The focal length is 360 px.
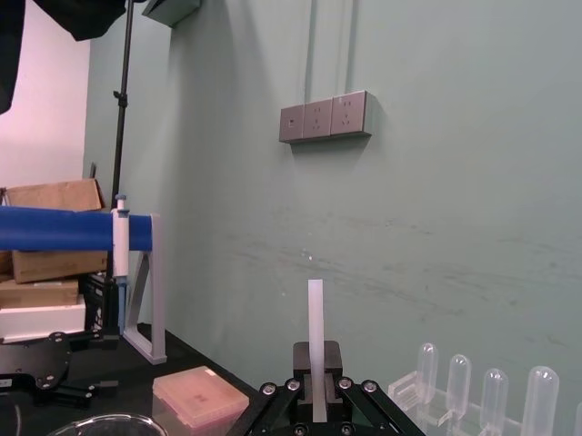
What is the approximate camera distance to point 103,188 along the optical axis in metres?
2.217

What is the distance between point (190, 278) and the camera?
1.329 meters

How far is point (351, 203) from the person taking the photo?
813mm

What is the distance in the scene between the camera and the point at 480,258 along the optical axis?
611 millimetres

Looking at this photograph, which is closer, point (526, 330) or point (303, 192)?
point (526, 330)

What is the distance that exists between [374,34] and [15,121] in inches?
96.81

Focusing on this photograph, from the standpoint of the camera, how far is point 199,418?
42.7 cm

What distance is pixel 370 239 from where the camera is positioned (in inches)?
30.42

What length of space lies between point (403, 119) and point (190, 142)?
0.898m

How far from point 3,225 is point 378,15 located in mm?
811

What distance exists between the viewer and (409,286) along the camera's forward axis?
2.308 feet

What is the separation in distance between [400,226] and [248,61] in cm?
74.2

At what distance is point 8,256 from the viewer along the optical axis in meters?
1.879

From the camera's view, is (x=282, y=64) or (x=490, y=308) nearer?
(x=490, y=308)

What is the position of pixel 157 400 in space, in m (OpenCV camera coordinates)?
(-0.186, 0.241, 0.484)

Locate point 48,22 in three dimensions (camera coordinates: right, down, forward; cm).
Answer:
(-162.5, -133.4, 234.7)

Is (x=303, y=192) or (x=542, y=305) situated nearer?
(x=542, y=305)

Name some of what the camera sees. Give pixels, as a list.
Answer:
- rod (316, 328)
